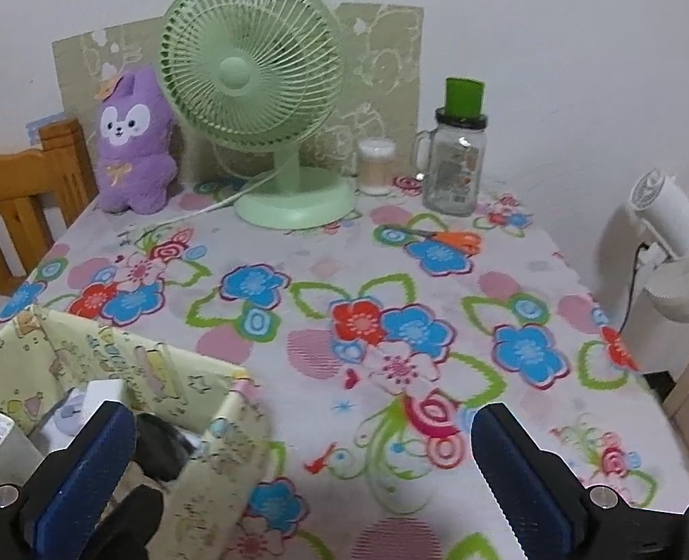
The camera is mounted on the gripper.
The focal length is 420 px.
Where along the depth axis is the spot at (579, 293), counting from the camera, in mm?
444 millimetres
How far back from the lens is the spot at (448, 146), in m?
0.528 metres
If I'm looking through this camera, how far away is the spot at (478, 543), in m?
0.228 metres
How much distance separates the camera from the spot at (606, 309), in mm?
904 millimetres
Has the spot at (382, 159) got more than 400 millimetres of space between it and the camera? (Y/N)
Y
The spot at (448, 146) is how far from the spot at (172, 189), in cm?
43.4 centimetres
